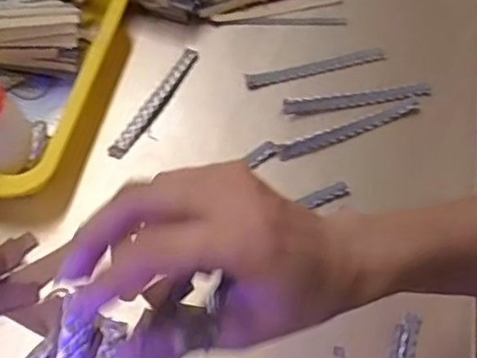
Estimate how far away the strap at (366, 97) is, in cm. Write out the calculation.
Edge pixels: (282, 109), (431, 92)
Actual span: about 13.8 cm
Apparent span = sqrt((431 - 282)^2 + (109 - 92)^2) = 150 px
Focal length: about 650 px
Distance = focal length * actual span / apparent span = 650 * 13.8 / 150 = 59.8 cm
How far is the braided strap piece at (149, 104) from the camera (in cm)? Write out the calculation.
Edge pixels: (196, 49), (113, 158)
Actual span: about 12.4 cm
Apparent span = sqrt((196 - 113)^2 + (158 - 49)^2) = 137 px
Distance = focal length * actual span / apparent span = 650 * 12.4 / 137 = 58.8 cm
